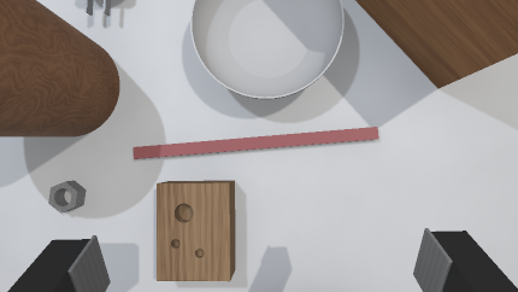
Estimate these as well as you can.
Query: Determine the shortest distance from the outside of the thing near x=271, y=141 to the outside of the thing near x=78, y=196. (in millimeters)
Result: 43 millimetres.
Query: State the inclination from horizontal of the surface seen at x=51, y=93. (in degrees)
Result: 87°.
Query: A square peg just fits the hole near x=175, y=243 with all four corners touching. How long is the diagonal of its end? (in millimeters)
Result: 6 millimetres.
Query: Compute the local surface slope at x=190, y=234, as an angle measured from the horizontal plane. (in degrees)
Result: 0°.
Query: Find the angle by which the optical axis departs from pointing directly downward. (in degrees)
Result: 5°.
